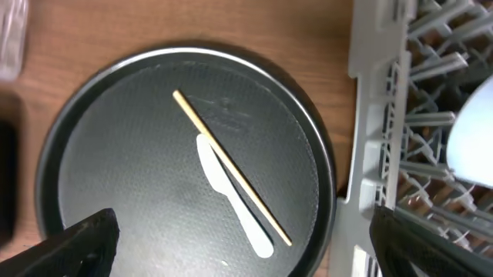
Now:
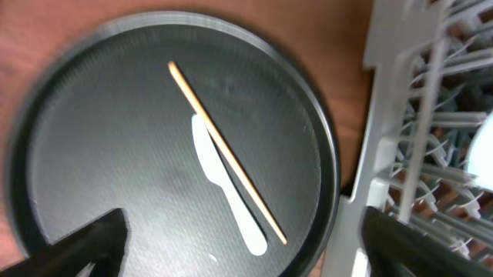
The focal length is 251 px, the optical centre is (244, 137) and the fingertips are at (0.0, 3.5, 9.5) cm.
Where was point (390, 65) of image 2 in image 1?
[369, 74]
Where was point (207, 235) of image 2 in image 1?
[217, 242]
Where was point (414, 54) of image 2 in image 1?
[386, 64]
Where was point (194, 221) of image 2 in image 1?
[204, 229]
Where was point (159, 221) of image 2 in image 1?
[173, 232]
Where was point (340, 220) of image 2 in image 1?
[339, 221]
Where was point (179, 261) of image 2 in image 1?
[193, 267]
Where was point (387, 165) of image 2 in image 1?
[373, 165]
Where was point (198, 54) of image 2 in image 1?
[198, 80]
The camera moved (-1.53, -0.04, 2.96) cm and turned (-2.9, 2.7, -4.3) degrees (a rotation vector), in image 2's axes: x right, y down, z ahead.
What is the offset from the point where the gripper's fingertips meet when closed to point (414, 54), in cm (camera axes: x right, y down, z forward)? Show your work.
Same point in image 1: (386, 64)
Lens distortion: small
Corrected for the turn = (386, 64) rotated by (2.9, -2.7, 4.3) degrees = (378, 62)
Parallax in x = 378 − 414 = -36 px
Pixels from centre = 378 − 244 = 134 px
Depth = (focal length × move right − pixels from centre × move ahead) ÷ parallax = (251 × (-1.53) − 134 × 2.96) ÷ (-36) = (-384.03 − 396.64) ÷ (-36) = -780.67 ÷ (-36) = 21.7 cm
Right of the camera ≈ 15.0 cm
Down from the camera ≈ -7.3 cm
From the fingertips = (right, down, depth) − fingertips = (15.0, -7.3, 21.7) − (0.0, 3.5, 9.5) = (15.0, -10.8, 12.2) cm
Between the fingers? no
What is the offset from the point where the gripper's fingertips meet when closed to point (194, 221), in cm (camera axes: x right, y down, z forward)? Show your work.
Same point in image 1: (204, 229)
Lens distortion: small
Corrected for the turn = (204, 229) rotated by (2.9, -2.7, 4.3) degrees = (186, 212)
Parallax in y = 212 − 221 = -9 px, too small to triangulate
Depth by eye ≈ 29.2 cm
Right of the camera = (x − centre x) × depth ÷ focal length = (194 − 244) × 29.2 ÷ 251 = -5.8 cm
Down from the camera = (y − centre y) × depth ÷ focal length = (221 − 137) × 29.2 ÷ 251 = 9.8 cm
From the fingertips = (right, down, depth) − fingertips = (-5.8, 9.8, 29.2) − (0.0, 3.5, 9.5) = (-5.8, 6.3, 19.7) cm
Between the fingers? no
